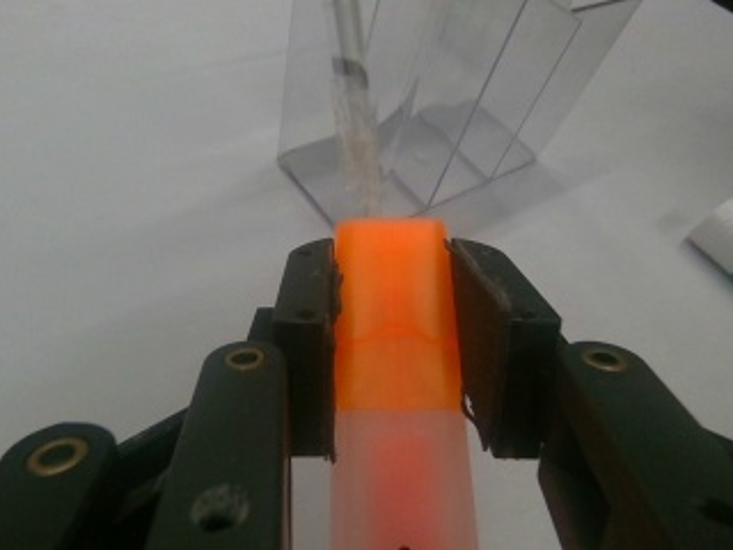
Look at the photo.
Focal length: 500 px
the spot at pixel (718, 140) depth (m): 0.320
camera depth of the spot at pixel (33, 88) (m): 0.216
the spot at pixel (523, 63) to the spot at pixel (422, 118) dist (m): 0.044
depth at the spot at pixel (564, 184) (m): 0.259
the spot at pixel (713, 292) rearward offset from the spot at pixel (523, 63) (m): 0.061
